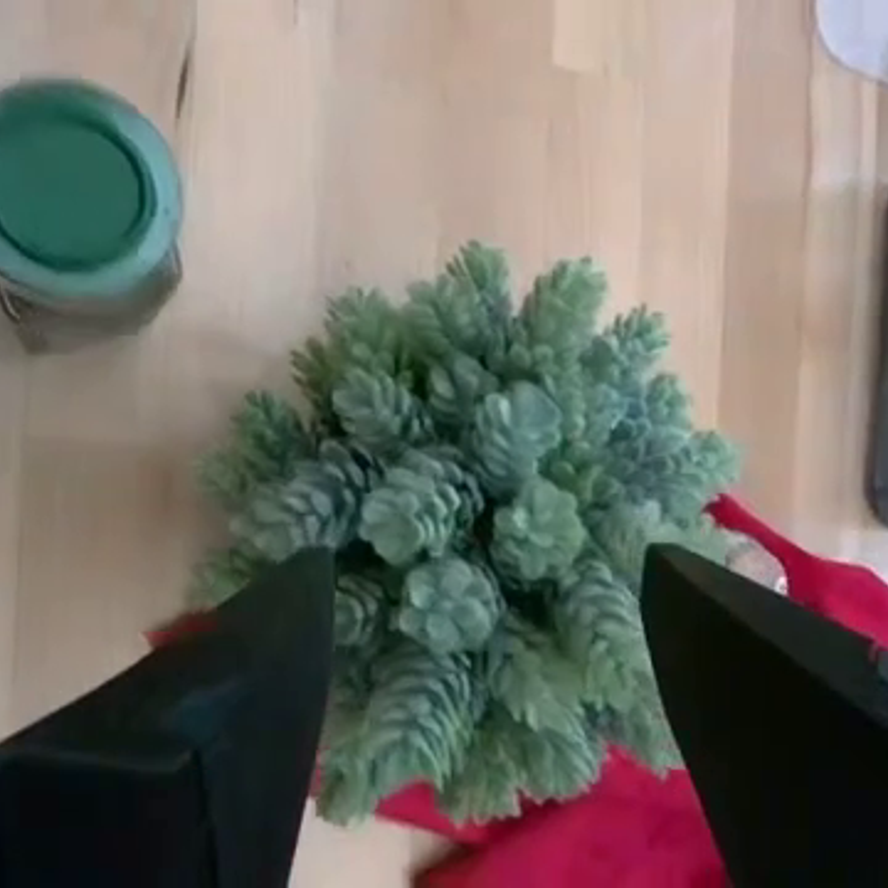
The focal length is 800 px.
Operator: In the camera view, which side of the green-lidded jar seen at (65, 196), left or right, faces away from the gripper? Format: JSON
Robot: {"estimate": "left"}
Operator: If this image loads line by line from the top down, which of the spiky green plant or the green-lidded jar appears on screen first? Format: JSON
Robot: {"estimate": "the green-lidded jar"}
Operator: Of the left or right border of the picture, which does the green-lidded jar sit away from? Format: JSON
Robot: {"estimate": "right"}
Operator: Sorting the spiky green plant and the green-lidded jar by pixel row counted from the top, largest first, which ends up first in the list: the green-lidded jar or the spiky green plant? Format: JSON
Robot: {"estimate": "the spiky green plant"}
